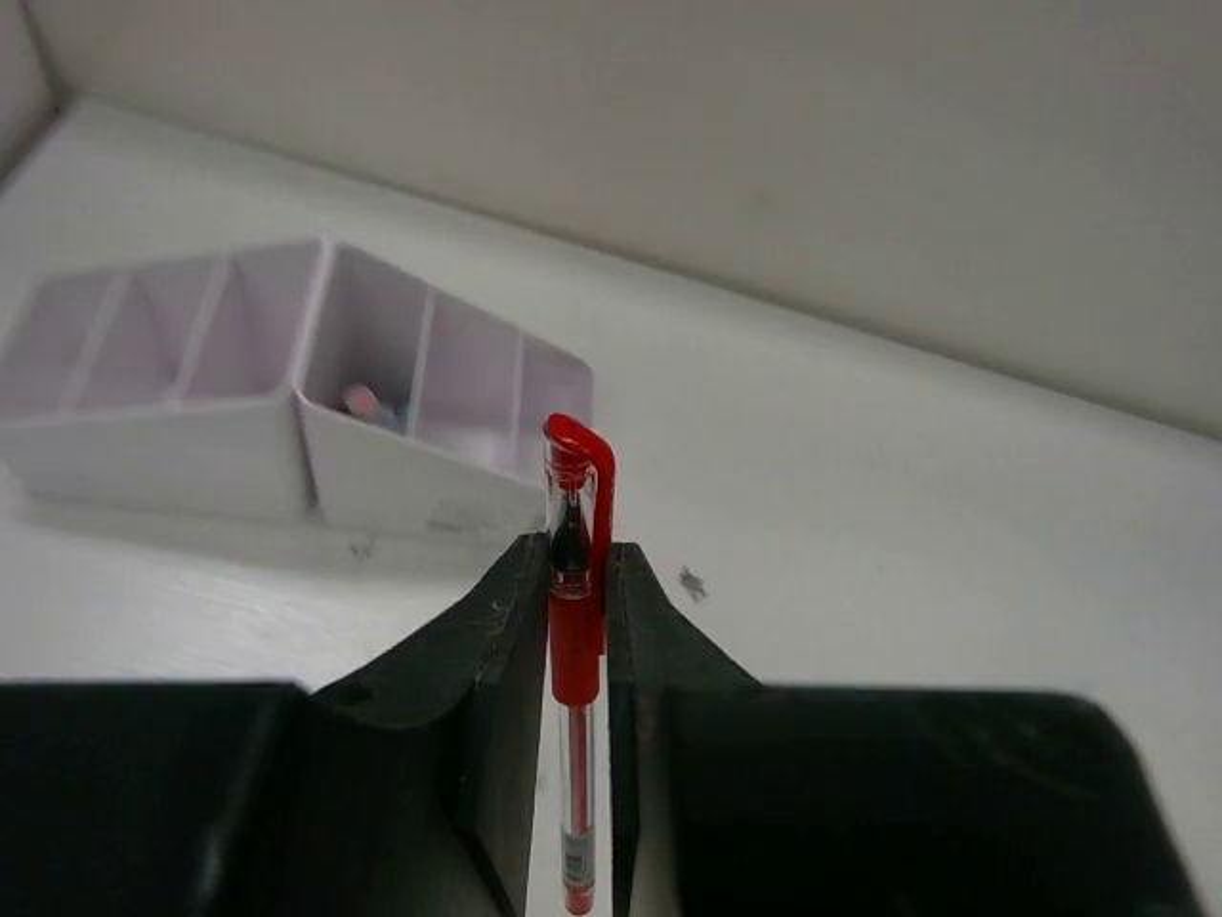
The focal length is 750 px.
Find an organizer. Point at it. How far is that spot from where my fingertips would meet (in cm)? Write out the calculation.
Where the fingertips would meet: at (576, 555), depth ≈ 14.9 cm
Organizer: at (159, 419), depth ≈ 32.0 cm
Ahead = object depth - fingertip depth = 32.0 - 14.9 = 17.1 cm
Right of the fingertips ≈ -18.7 cm
Down from the fingertips ≈ -3.9 cm
Total distance = √(ahead² + right² + down²) = √(17.1² + (-18.7)² + (-3.9)²) = 25.6 cm
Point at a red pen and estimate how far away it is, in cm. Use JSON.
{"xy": [579, 453], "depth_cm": 13.2}
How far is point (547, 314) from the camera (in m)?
0.539
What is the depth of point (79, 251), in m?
0.463
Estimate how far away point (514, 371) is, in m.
0.399
